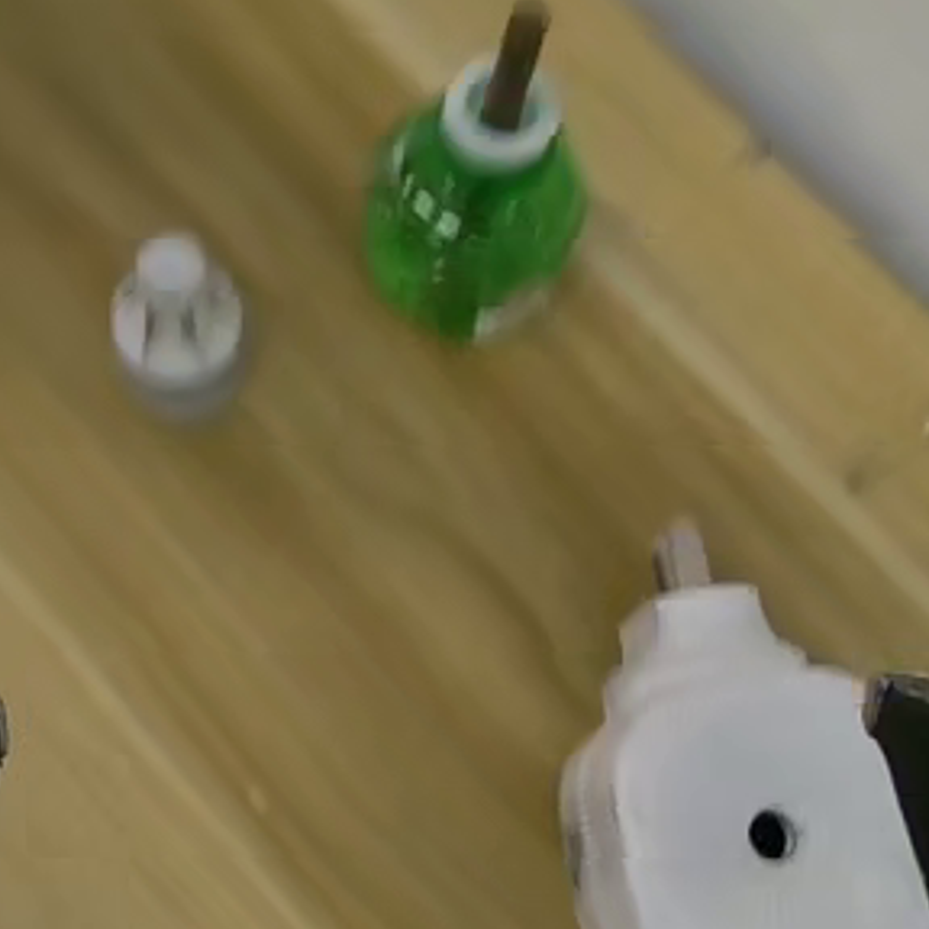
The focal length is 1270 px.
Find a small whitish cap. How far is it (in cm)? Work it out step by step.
Location: (179, 320)
Edge pixels: (127, 272), (230, 375)
Apparent span = √((230 - 127)² + (375 - 272)²) = 146 px
Physical span ≈ 2.8 cm
Distance = focal length · physical span / apparent span = 1270 · 2.8 / 146 = 24.4 cm
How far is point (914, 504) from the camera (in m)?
0.27
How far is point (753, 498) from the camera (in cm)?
26.9
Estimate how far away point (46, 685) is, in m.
0.24
